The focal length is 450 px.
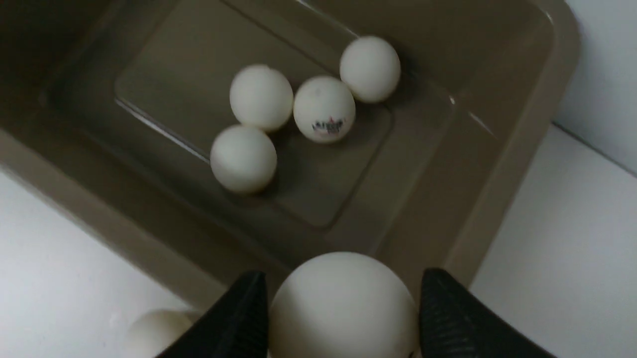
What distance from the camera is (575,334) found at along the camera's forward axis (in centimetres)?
28.7

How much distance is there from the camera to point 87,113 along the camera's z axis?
292mm

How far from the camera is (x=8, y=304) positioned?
26.4 centimetres

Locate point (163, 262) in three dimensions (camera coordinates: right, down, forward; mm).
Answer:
(-69, 31, 188)

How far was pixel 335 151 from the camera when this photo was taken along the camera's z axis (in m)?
0.299

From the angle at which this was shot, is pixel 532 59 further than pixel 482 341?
Yes

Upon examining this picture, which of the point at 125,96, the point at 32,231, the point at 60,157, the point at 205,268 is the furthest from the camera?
the point at 125,96

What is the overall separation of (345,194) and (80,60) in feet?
0.642

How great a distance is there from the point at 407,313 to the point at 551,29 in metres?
0.188

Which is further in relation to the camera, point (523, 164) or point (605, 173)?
point (605, 173)

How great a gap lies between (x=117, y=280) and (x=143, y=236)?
0.333 ft

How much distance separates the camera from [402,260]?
0.251m

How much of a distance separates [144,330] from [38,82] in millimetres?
176

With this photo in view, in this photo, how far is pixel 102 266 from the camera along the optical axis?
273mm

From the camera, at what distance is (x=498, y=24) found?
0.825 ft

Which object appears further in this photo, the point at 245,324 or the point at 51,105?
the point at 51,105

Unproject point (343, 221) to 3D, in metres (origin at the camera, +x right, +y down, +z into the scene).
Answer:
(0.010, 0.022, 0.289)

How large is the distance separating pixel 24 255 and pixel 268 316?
226mm

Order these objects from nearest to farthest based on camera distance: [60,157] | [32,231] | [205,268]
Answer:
[205,268] → [60,157] → [32,231]

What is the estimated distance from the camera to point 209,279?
0.619ft

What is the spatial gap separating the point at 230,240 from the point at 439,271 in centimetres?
18.8

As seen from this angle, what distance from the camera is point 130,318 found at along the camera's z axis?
26.8 cm

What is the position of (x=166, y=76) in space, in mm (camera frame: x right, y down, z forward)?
(-107, -73, 301)
